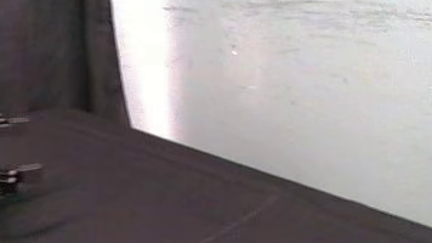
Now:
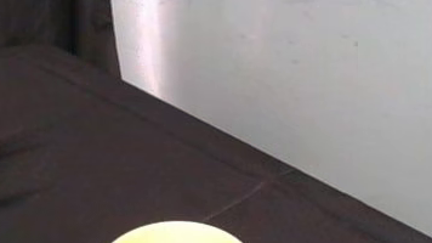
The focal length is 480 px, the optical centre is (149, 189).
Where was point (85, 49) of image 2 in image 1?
[99, 109]
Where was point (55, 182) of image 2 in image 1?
[86, 212]
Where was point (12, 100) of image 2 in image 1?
[40, 152]
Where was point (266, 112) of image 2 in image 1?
[271, 153]
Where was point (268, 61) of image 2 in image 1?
[268, 106]
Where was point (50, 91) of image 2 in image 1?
[73, 143]
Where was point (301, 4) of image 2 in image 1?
[292, 52]
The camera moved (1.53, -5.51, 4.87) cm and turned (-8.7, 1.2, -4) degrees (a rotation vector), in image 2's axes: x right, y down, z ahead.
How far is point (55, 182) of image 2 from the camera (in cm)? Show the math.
In image 1: (86, 212)
Lens distortion: small
Without the rotation = (86, 212) rotated by (8.7, -1.2, 4) degrees = (76, 134)
Parallax in y = 134 - 182 = -48 px
Pixels from centre = 134 - 189 = -55 px
Depth = (focal length × move down - pixels from centre × move ahead) / parallax = (480 × (-5.51) - (-55) × 4.87) / (-48) = (-2644.8 - (-267.85)) / (-48) = -2376.95 / (-48) = 49.5 cm
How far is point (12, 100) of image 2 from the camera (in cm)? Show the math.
In image 1: (40, 152)
Lens distortion: small
Without the rotation = (40, 152) rotated by (8.7, -1.2, 4) degrees = (32, 69)
Parallax in y = 69 - 100 = -31 px
Pixels from centre = 69 - 189 = -120 px
Depth = (focal length × move down - pixels from centre × move ahead) / parallax = (480 × (-5.51) - (-120) × 4.87) / (-31) = (-2644.8 - (-584.4)) / (-31) = -2060.4 / (-31) = 66.5 cm
